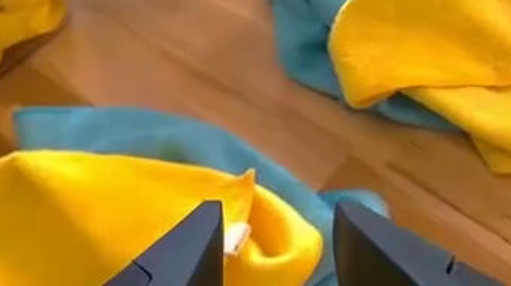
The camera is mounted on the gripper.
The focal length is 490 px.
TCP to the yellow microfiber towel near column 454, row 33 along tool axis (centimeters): 20
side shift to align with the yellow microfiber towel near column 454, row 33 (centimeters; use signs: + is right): 12
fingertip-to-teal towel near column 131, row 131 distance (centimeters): 24
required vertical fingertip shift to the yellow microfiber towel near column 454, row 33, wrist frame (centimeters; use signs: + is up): 1
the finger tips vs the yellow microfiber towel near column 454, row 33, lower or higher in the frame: lower
